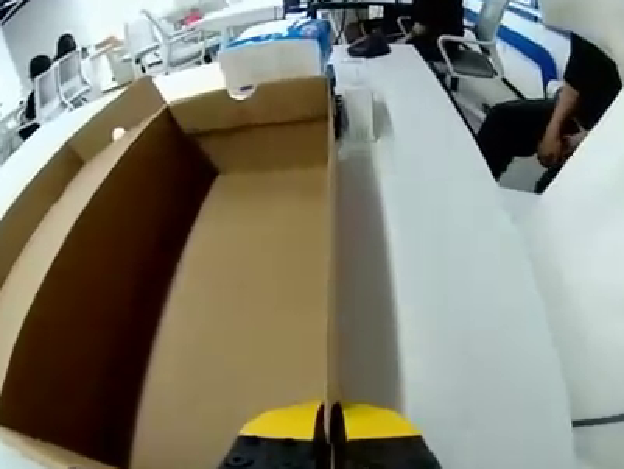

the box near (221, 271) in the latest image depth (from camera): 238 millimetres
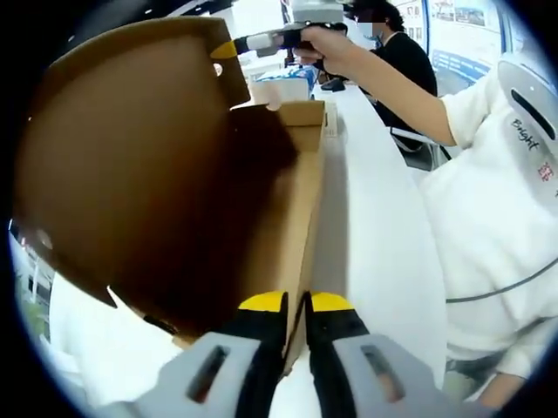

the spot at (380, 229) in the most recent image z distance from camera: 195 millimetres
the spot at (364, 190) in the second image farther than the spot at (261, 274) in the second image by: 62 millimetres
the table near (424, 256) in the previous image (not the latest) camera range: 228 millimetres
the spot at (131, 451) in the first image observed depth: 146 millimetres
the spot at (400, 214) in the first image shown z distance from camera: 261 millimetres
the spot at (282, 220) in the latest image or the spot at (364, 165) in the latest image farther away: the spot at (364, 165) in the latest image
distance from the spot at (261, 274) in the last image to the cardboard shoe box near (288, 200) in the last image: 98 millimetres
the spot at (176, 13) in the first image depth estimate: 3427 millimetres
